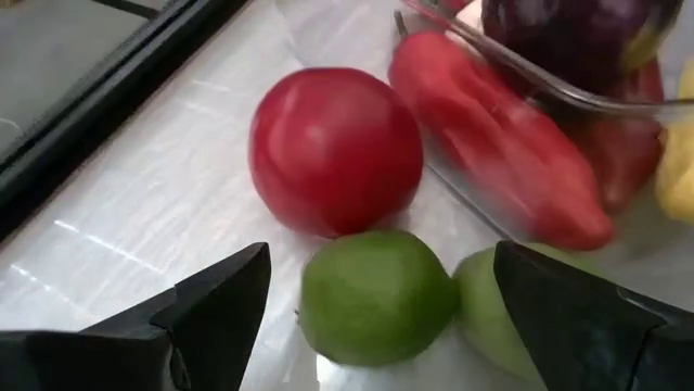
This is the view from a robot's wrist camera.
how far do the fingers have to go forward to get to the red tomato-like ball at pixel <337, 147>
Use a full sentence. Projected onto the approach axis, the distance from the fingertips to the red tomato-like ball at pixel <337, 147> comes to 1.9 cm.
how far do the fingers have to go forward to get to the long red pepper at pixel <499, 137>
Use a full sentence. Projected onto the approach axis, the distance from the fingertips to the long red pepper at pixel <499, 137> comes to 4.8 cm.
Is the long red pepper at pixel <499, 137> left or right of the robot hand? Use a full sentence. The side of the gripper that the long red pepper at pixel <499, 137> is on is the right.
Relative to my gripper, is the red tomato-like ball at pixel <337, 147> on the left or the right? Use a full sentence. To grasp the red tomato-like ball at pixel <337, 147>, the jaws have to slide left.
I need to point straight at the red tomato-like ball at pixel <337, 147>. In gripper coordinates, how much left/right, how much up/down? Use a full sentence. The in-plane displacement from the gripper axis to the red tomato-like ball at pixel <337, 147> amounts to 1.4 cm to the left and 3.1 cm up.
